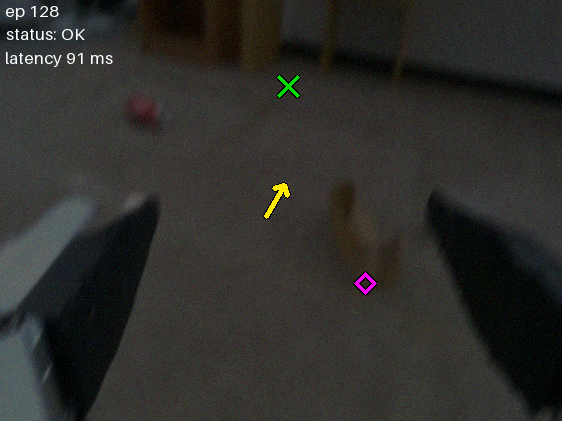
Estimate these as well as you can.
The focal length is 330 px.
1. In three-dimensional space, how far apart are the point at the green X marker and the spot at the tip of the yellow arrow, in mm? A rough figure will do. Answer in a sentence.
distance from the point at the green X marker to the spot at the tip of the yellow arrow is roughly 660 millimeters
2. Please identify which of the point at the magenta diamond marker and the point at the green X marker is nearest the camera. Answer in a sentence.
Between the point at the magenta diamond marker and the point at the green X marker, the lens is nearest to the point at the magenta diamond marker.
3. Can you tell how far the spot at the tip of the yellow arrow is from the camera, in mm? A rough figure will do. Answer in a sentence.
The distance between the lens and the spot at the tip of the yellow arrow is 784 millimeters.
